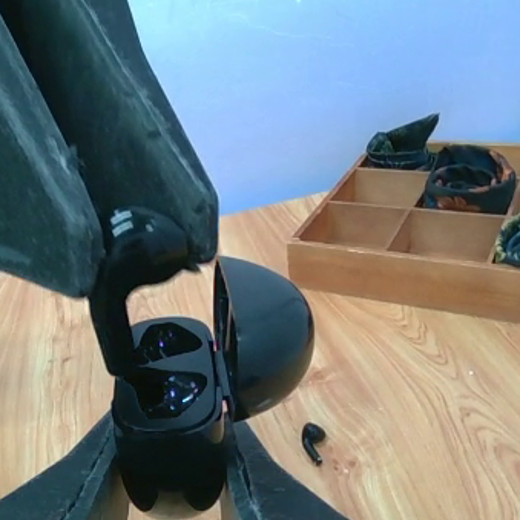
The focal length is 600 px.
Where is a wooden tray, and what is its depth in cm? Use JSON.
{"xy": [453, 283], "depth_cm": 48.8}
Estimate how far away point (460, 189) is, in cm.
57.1
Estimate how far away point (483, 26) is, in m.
0.684
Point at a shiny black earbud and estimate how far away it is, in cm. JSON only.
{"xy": [143, 236], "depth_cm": 9.4}
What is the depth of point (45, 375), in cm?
53.0
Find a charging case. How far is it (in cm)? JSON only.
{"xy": [256, 339], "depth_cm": 10.1}
